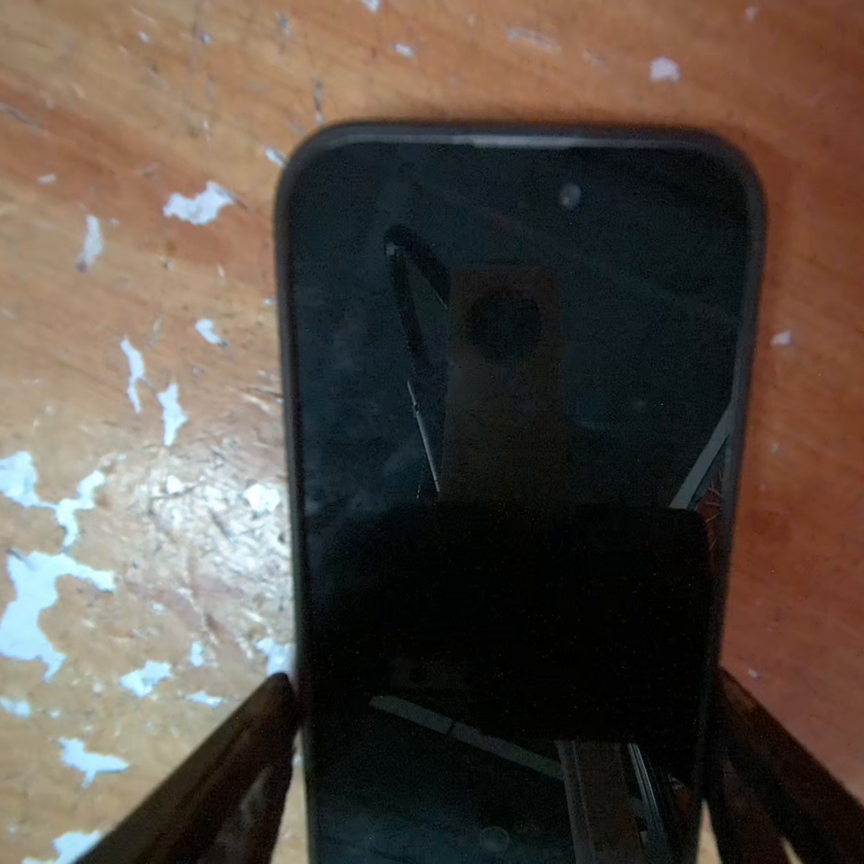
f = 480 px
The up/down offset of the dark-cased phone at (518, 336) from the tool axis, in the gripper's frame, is 0.064 meters up.
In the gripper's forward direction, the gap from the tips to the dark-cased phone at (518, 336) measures 0.016 meters.
